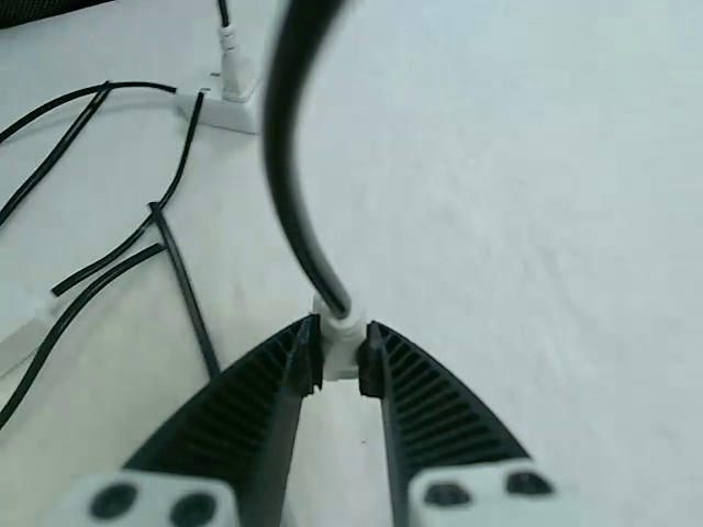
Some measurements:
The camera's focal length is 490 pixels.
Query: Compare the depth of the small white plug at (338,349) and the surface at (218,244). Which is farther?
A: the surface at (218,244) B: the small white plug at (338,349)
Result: A: the surface at (218,244)
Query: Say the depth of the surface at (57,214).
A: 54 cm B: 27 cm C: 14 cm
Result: B: 27 cm
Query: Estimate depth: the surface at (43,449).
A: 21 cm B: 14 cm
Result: A: 21 cm
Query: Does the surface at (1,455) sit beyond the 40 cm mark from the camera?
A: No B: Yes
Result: A: No
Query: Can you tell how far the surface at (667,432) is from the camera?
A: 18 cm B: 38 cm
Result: A: 18 cm
